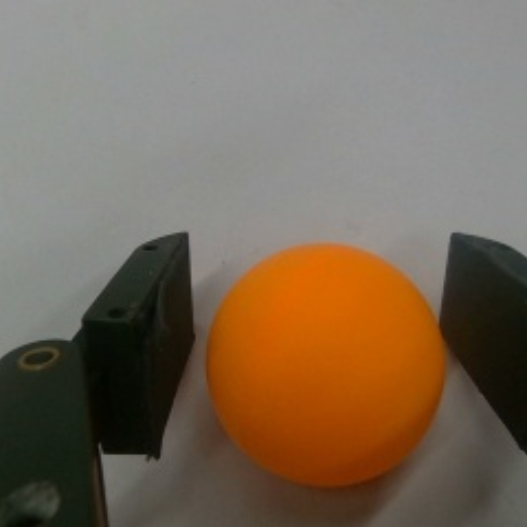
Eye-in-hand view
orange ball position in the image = (326, 363)
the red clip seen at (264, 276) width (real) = Not in this picture.
